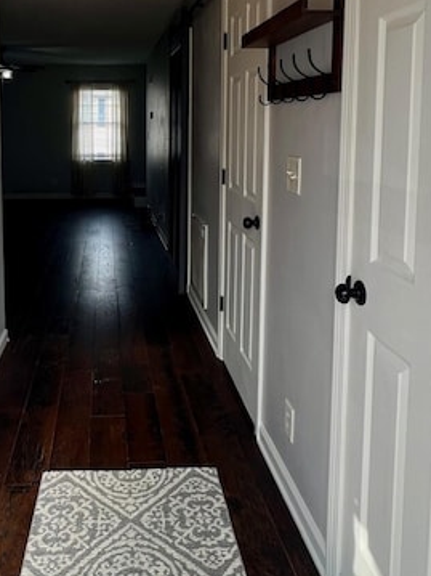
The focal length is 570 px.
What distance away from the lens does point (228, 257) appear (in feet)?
10.5

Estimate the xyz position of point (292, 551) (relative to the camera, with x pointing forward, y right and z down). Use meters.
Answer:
(2.08, 0.22, 0.81)

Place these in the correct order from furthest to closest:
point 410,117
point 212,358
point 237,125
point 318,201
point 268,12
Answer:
point 212,358, point 237,125, point 268,12, point 318,201, point 410,117

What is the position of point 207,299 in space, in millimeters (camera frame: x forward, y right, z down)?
(3847, -77, 39)

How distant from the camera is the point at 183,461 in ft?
8.23

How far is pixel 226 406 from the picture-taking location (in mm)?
2980

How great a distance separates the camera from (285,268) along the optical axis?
2201 millimetres

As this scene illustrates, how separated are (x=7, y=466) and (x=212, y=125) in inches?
88.0

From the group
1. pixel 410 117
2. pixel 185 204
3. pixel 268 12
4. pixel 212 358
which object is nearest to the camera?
pixel 410 117

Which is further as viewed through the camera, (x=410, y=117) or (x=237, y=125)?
(x=237, y=125)

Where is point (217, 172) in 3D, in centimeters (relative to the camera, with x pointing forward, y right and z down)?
(339, 0, -72)

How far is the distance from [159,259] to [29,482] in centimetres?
373

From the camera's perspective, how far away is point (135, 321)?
161 inches

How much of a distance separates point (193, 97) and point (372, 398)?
311 cm

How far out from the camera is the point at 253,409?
9.03ft

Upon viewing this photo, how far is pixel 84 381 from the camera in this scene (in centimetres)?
314

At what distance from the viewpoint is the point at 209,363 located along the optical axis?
347 cm

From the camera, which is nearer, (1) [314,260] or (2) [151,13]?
(1) [314,260]

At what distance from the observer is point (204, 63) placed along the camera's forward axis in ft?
12.0

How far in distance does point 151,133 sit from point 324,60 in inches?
270

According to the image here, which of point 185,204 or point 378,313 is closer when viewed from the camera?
point 378,313

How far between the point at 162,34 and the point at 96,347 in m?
4.07

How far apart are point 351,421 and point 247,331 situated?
114 centimetres
